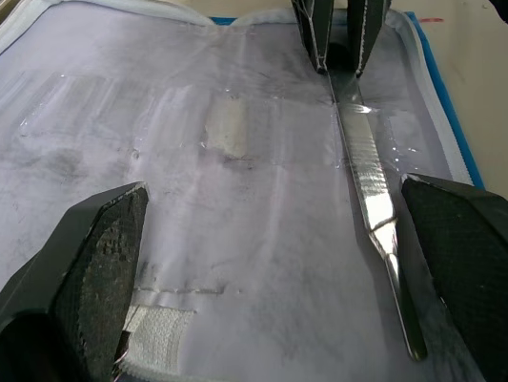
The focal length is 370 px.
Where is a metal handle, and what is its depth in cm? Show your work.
Pixel: (412, 330)
Endpoints: (389, 254), (420, 359)
Size in pixels = √((420 − 389)² + (359 − 254)²) = 109 px
Real size ≈ 2.3 cm
Depth = focal length × real size / size in pixels = 370 × 2.3 / 109 = 7.8 cm
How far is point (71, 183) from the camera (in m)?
0.11
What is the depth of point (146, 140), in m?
0.12
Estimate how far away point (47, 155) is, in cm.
12.0
